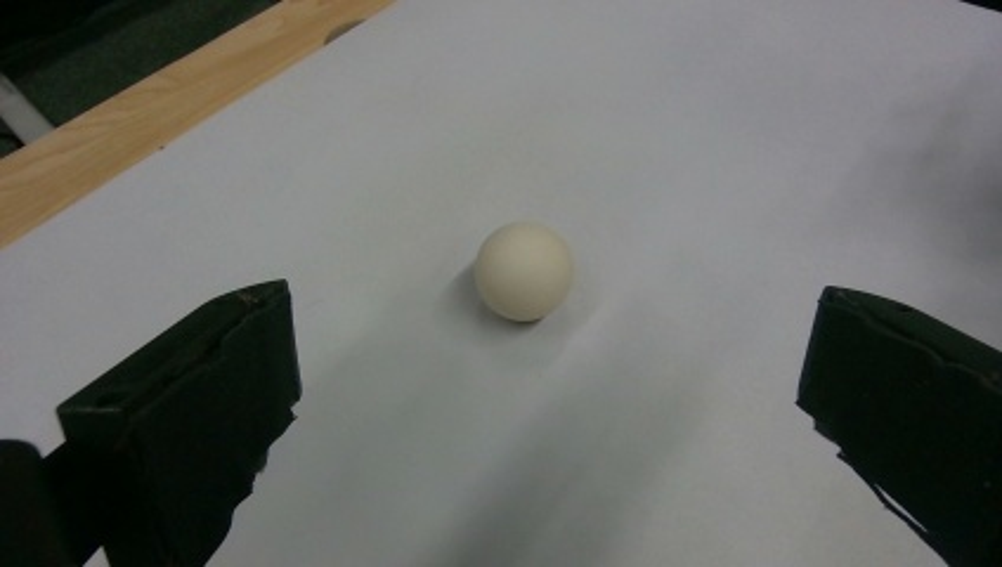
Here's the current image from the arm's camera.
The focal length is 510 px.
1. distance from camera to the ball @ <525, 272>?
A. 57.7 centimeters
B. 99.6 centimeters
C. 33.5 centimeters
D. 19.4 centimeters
D
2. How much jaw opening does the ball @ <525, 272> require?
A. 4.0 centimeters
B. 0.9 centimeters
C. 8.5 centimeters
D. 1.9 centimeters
A
